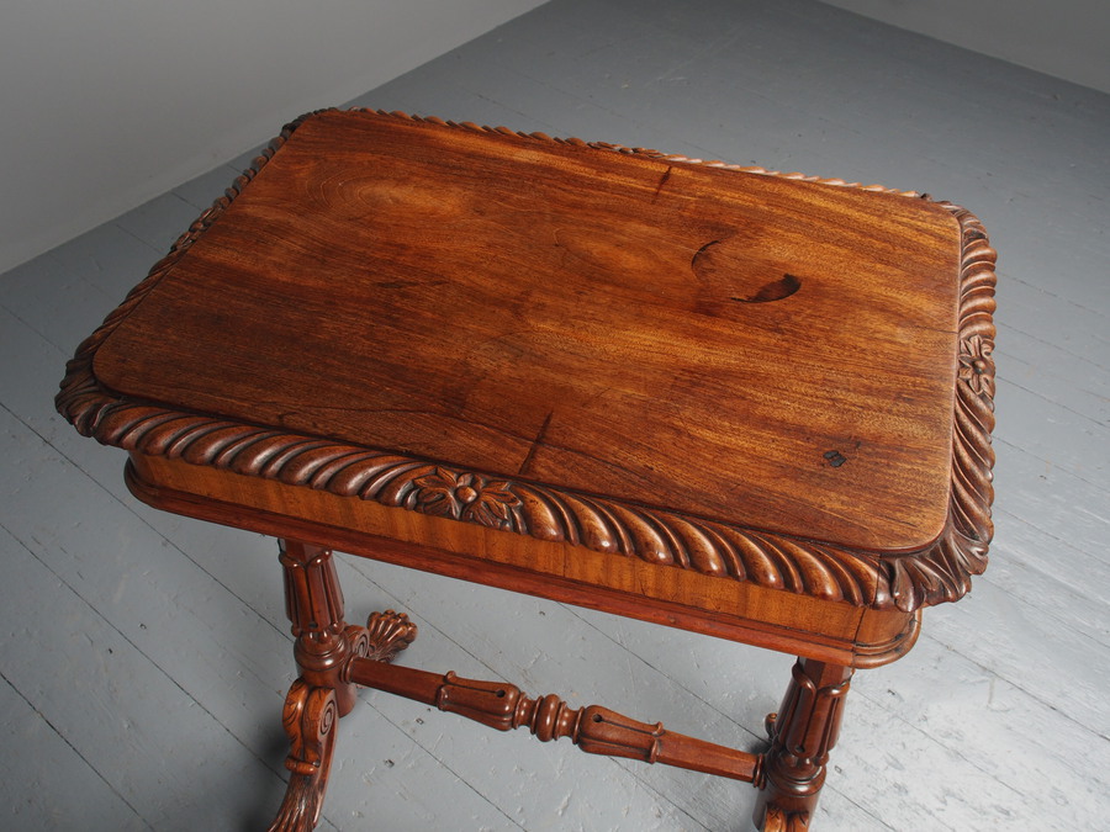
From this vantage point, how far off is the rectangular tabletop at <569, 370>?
Roughly 124.8cm
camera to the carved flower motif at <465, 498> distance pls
Roughly 114.8cm
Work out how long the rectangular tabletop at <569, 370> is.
Roughly 67.4cm
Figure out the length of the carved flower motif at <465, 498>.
Roughly 7.4cm
